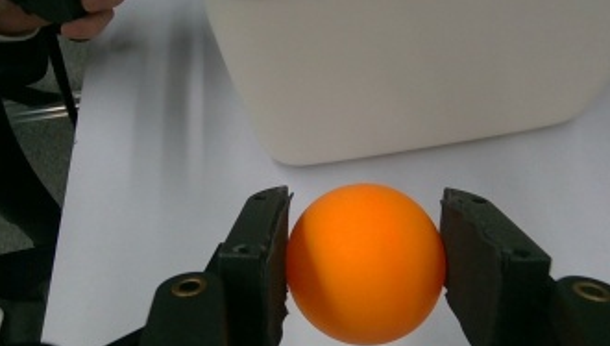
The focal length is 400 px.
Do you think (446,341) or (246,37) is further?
(446,341)

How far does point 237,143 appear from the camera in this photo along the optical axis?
1.013 ft

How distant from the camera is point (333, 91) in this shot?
216mm

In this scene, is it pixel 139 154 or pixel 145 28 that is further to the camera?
pixel 145 28

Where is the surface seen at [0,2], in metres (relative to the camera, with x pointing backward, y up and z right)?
(-0.279, 0.112, -0.201)

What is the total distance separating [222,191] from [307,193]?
0.060 meters

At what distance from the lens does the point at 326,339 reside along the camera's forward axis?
22.8 cm

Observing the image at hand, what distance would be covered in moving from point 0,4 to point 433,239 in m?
0.327

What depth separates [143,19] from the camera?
1.288 feet

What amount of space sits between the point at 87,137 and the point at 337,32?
23.5 centimetres

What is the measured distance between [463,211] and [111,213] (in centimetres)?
26.5

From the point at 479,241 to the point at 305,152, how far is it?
20.1cm

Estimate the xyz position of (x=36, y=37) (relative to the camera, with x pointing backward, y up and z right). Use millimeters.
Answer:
(-326, 105, -209)

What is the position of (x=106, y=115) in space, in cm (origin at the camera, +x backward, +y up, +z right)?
(-33.3, 4.6, -16.0)

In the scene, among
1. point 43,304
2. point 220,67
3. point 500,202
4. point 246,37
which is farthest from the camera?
point 43,304

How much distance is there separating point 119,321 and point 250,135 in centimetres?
15.3

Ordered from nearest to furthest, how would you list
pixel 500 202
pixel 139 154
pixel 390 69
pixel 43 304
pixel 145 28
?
pixel 390 69 < pixel 500 202 < pixel 139 154 < pixel 145 28 < pixel 43 304

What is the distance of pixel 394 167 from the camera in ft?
0.938

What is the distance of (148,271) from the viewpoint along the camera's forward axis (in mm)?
260

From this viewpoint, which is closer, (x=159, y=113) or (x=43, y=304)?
(x=159, y=113)

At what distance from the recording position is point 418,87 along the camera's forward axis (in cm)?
22.2

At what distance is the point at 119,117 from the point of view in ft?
1.085

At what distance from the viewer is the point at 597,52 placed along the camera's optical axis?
0.717 feet
